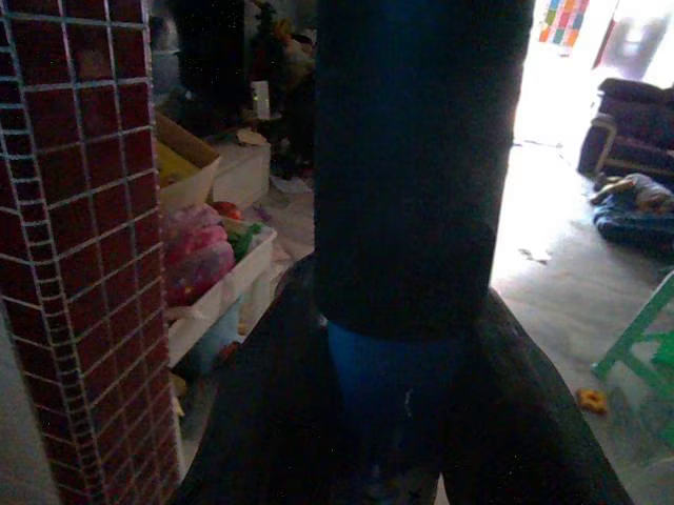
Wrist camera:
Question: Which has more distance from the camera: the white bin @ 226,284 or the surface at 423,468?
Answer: The white bin @ 226,284 lies farther out.

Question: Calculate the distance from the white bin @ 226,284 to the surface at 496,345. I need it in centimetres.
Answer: Just about 85.0 cm.

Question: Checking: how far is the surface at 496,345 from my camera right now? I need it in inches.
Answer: I'd estimate 2.5 in.

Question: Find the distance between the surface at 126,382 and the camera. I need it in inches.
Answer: It's roughly 21.0 in from the lens.

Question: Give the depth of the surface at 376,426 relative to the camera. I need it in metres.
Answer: I'd estimate 0.065 m.

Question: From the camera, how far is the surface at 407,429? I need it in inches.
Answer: Roughly 2.6 in from the viewpoint.

